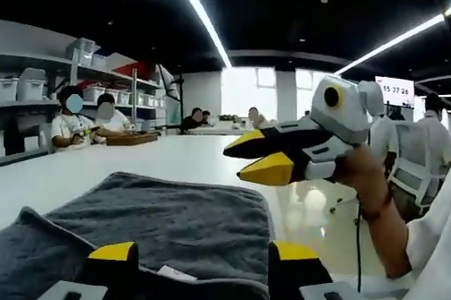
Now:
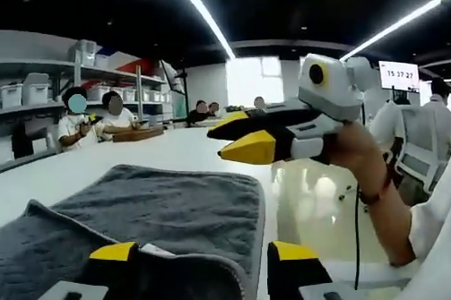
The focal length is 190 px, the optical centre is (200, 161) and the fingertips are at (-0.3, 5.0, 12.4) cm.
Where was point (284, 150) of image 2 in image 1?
[299, 172]
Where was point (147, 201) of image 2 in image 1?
[151, 214]
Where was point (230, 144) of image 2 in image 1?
[250, 166]
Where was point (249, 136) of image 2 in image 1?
[268, 158]
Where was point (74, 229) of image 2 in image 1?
[74, 244]
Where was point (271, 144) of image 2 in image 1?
[289, 167]
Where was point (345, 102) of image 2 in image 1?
[357, 126]
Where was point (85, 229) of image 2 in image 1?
[86, 245]
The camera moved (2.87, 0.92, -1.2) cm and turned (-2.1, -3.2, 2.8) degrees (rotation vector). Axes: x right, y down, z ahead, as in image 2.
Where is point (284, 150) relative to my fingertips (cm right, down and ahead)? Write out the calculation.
Same point in image 1: (299, 172)
Lens distortion: too large to triangulate
Depth ≈ 15.6 cm
Right of the camera ≈ 7.4 cm
Down from the camera ≈ -1.0 cm
From the fingertips = (right, down, depth) − fingertips = (7.4, -1.0, 15.6) − (-0.3, 5.0, 12.4) = (7.7, -6.0, 3.2) cm
Between the fingers? no
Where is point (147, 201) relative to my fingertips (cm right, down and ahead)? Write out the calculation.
Same point in image 1: (151, 214)
Lens distortion: small
With the camera's turn undone = (151, 214) rotated by (2.1, 3.2, -2.8) degrees = (165, 208)
Shift in x = 165 − 147 = 18 px
Pixels from centre = 165 − 200 = -35 px
Depth = (focal length × move right − pixels from centre × move ahead) / shift = (190 × 2.87 − (-35) × (-1.2)) / 18 = (545.3 − 42) / 18 = 503.3 / 18 = 28.0 cm
Right of the camera ≈ -8.1 cm
Down from the camera ≈ 6.1 cm
From the fingertips = (right, down, depth) − fingertips = (-8.1, 6.1, 28.0) − (-0.3, 5.0, 12.4) = (-7.8, 1.1, 15.6) cm
Between the fingers? no
